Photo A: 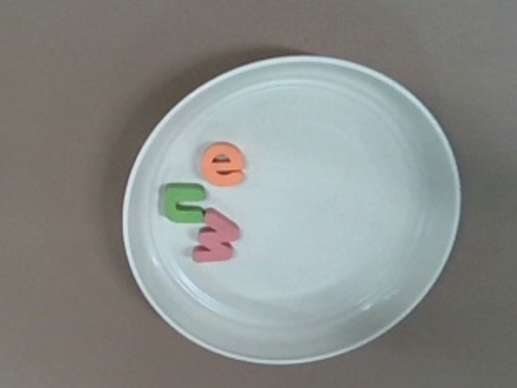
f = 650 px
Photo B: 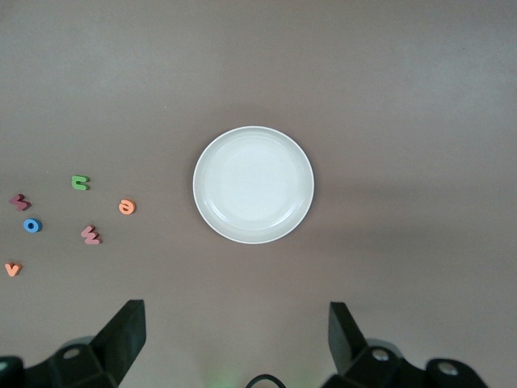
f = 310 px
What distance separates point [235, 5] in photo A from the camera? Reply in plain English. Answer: The picture puts point [235, 5] in photo A at a depth of 363 mm.
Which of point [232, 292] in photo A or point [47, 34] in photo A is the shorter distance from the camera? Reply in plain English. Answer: For point [232, 292] in photo A versus point [47, 34] in photo A, closer to the camera is point [47, 34] in photo A.
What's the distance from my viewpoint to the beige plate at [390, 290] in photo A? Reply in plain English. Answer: The beige plate at [390, 290] in photo A is at a depth of 420 mm.
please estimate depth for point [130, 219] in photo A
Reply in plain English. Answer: The depth of point [130, 219] in photo A is 375 mm.
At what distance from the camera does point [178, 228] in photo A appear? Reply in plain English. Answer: The distance between the lens and point [178, 228] in photo A is 400 mm.
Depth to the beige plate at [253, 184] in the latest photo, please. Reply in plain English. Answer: In camera coordinates, the beige plate at [253, 184] in the latest photo has a depth of 534 mm.
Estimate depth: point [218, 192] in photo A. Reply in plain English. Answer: Seen from the camera, point [218, 192] in photo A lies at a depth of 396 mm.
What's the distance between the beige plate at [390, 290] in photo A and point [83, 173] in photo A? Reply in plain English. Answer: Measured in 3D, the distance from the beige plate at [390, 290] in photo A to point [83, 173] in photo A is 207 mm.
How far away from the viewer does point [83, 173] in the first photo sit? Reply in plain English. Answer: The range from the camera to point [83, 173] in the first photo is 390 mm.
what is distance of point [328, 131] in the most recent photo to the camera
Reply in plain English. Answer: Measured from the camera, point [328, 131] in the most recent photo is 518 mm away.
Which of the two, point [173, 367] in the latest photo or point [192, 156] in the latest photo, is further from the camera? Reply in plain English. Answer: Seen from the camera, of point [173, 367] in the latest photo and point [192, 156] in the latest photo the further one is point [173, 367] in the latest photo.
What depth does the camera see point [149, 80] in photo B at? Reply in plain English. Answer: Point [149, 80] in photo B lies at roughly 494 mm from the camera.
